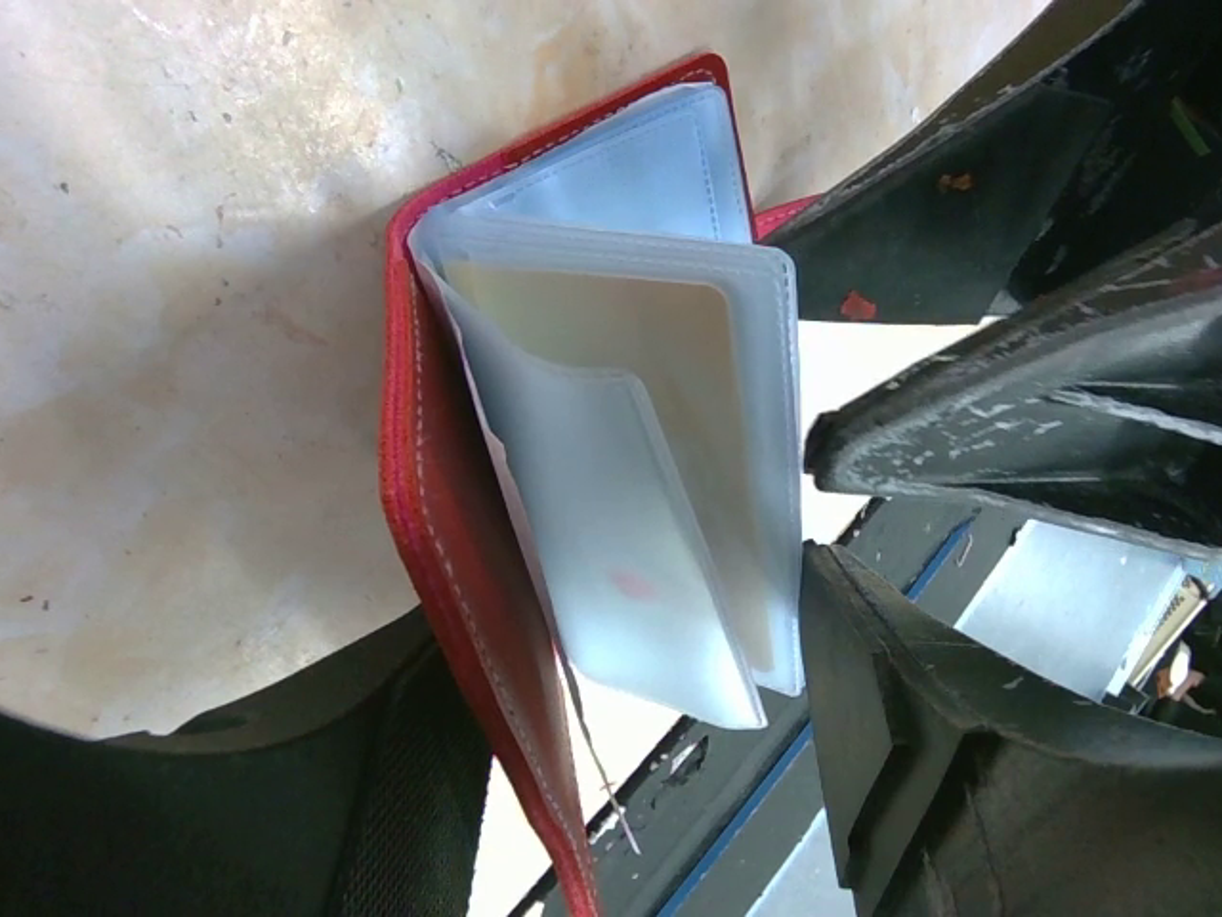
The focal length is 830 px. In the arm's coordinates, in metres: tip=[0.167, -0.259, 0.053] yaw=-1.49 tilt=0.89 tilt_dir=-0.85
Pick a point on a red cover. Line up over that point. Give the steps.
Red cover: at (419, 371)
Where the gripper would land: (666, 565)
Error right in the picture ≈ -0.045 m
Error up in the picture ≈ 0.046 m
Picture right, in the arm's axes = (cos(yaw), sin(yaw)) = (cos(-1.49), sin(-1.49)) = (0.081, -0.997)
Picture up, in the arm's axes = (-sin(yaw), cos(yaw)) = (0.997, 0.081)
Move = error right * picture right + error up * picture up = -0.045 * (0.081, -0.997) + 0.046 * (0.997, 0.081) = (0.042, 0.049) m
Goal = tip + move = (0.167, -0.259) + (0.042, 0.049) = (0.209, -0.210) m
Distance to move = sqrt(0.042^2 + 0.049^2) = 0.065 m
Lined up already (within 0.02 m)? 0.065 >= 0.02, so no
